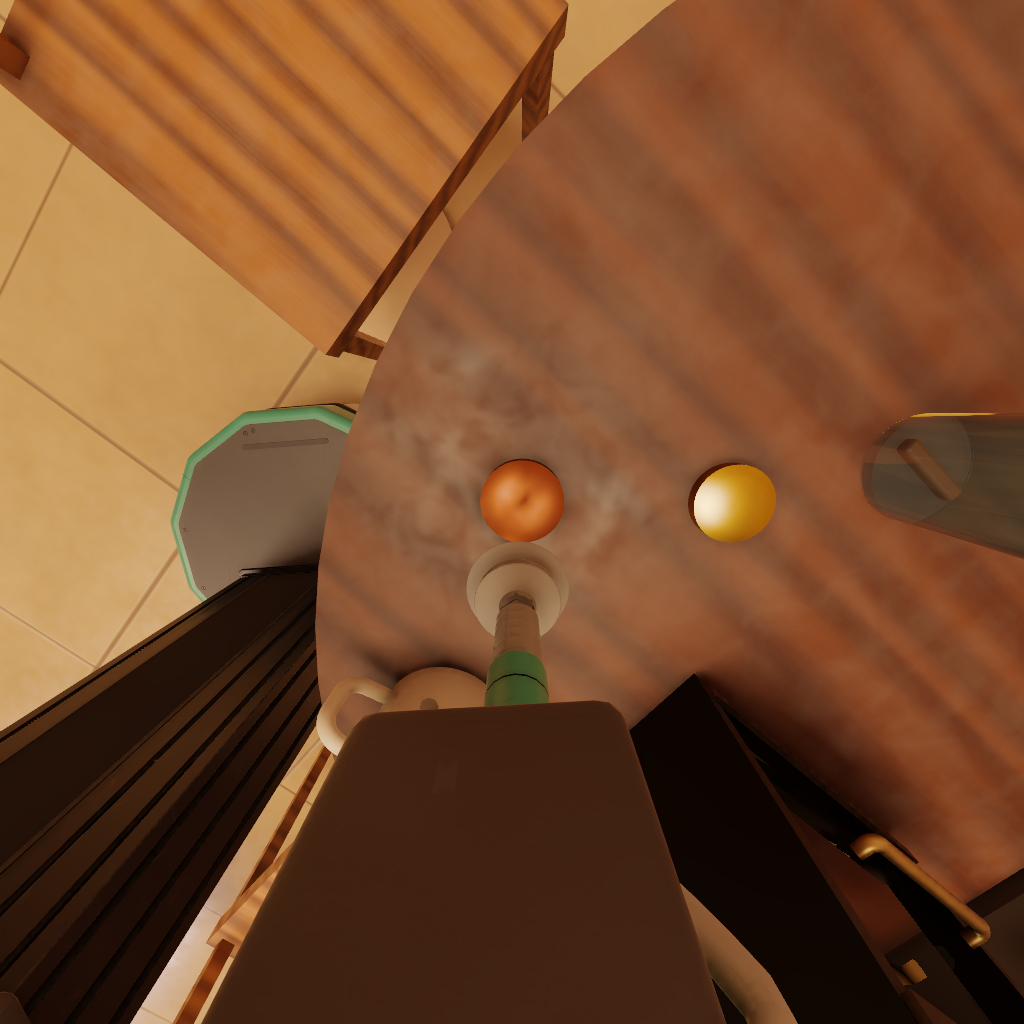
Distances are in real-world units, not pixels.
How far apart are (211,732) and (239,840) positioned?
109 mm

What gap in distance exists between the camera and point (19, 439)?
41.85 inches

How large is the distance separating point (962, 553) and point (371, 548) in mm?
409

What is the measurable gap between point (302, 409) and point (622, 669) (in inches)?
28.84

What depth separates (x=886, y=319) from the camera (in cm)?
26.0

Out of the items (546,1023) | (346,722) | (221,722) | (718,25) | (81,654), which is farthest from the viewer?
(81,654)

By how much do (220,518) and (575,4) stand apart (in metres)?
1.21

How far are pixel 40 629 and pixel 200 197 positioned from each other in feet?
4.55

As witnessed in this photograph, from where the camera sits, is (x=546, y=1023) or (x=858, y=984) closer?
(x=546, y=1023)

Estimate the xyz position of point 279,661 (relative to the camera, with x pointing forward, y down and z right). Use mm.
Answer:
(550, 192, -299)

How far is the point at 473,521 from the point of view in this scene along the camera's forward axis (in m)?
0.30

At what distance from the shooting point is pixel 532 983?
2.5 centimetres

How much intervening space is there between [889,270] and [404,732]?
0.36 metres

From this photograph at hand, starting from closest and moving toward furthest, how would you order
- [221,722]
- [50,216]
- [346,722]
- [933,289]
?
[933,289] < [346,722] < [221,722] < [50,216]

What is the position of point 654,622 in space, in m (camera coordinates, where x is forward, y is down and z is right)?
(0.313, 0.081, 0.104)

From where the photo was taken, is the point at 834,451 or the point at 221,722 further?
the point at 221,722

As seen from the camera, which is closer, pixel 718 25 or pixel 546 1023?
pixel 546 1023

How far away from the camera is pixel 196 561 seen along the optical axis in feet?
2.85

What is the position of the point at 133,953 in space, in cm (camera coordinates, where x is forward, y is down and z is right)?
(31.1, 32.1, -27.5)

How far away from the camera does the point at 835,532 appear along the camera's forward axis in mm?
291

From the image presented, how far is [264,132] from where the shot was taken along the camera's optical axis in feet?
1.53

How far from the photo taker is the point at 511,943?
27mm

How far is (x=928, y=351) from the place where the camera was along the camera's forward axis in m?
0.26
